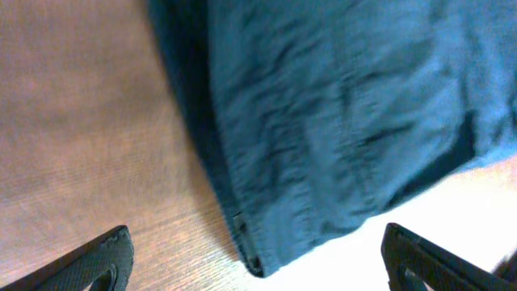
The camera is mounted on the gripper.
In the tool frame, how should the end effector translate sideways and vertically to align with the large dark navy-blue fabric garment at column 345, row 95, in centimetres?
6.2 centimetres right, then 2.2 centimetres up.

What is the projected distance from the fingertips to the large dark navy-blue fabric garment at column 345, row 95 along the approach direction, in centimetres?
~11.4 centimetres.

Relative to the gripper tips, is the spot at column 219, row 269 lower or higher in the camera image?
Lower.

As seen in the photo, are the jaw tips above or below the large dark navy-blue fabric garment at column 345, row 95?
Below.

